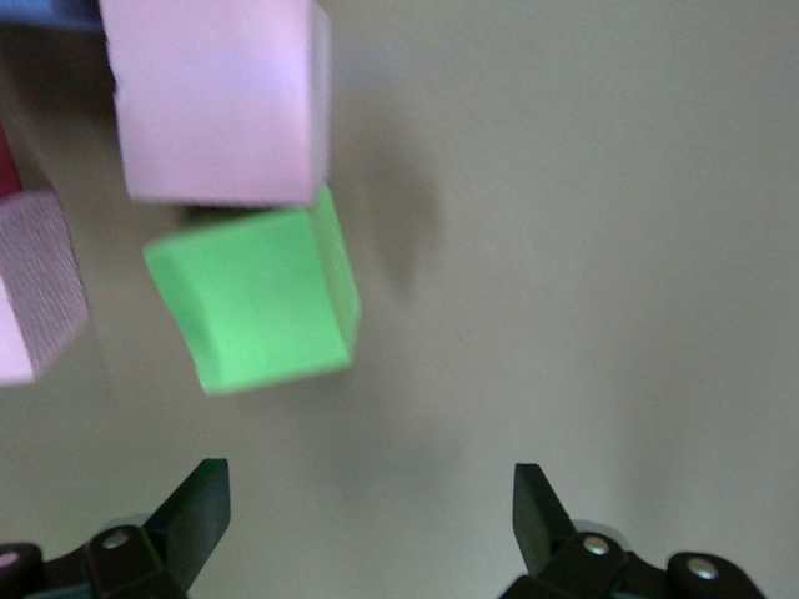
<question>To tow the purple block at (43, 302) closer to the centre of the photo, which side of it should the rope be tied to, left or right?</question>
<answer>right</answer>
<question>If the purple block at (43, 302) were shoved sideways into the green block at (259, 292), which side of the purple block at (43, 302) would take the hit, right or left, as the camera sees it?</question>
<answer>right</answer>
